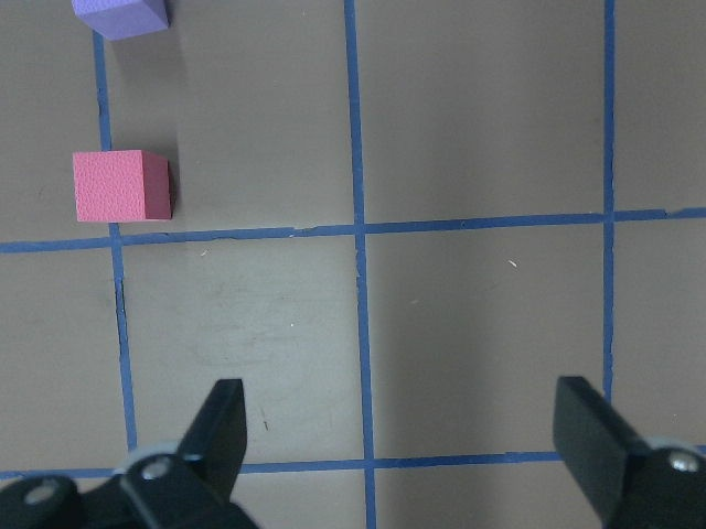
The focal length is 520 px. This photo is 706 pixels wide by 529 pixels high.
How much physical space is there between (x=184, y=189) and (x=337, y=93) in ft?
0.564

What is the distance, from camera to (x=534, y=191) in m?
0.491

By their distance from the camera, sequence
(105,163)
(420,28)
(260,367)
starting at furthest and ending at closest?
(260,367) > (420,28) > (105,163)

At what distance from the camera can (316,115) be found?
48.8cm

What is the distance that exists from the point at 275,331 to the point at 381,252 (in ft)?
0.425

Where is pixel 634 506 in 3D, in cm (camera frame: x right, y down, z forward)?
(4.3, 3.8, 8.1)

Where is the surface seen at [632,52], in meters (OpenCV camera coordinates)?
(0.252, -0.196, 0.479)

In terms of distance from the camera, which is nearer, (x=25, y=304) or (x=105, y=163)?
(x=105, y=163)

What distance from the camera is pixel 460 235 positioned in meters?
0.496

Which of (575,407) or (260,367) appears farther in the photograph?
(260,367)

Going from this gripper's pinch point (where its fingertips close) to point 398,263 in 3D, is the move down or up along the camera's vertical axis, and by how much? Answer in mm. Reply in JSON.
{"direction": "up", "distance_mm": 37}

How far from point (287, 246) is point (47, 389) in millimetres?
283

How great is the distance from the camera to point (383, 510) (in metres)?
0.522

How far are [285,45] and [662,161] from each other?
372mm

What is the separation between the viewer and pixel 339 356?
509mm

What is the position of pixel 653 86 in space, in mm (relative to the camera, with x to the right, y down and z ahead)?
(273, -165, 481)

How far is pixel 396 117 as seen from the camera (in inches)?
19.19

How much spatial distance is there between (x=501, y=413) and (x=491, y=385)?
31 mm

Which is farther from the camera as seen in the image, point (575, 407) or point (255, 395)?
point (255, 395)

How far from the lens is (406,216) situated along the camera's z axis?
495mm

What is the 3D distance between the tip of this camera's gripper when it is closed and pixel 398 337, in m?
0.350

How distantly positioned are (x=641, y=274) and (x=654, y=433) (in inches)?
6.32

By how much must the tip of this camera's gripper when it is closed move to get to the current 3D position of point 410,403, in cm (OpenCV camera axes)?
(3.7, 10.2, 35.3)

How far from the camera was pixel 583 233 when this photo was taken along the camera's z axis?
1.622 feet

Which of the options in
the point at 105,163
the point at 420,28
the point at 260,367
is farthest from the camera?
the point at 260,367

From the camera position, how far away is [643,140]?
486mm

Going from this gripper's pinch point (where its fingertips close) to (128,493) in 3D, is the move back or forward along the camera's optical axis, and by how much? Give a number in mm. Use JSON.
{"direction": "back", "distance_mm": 68}
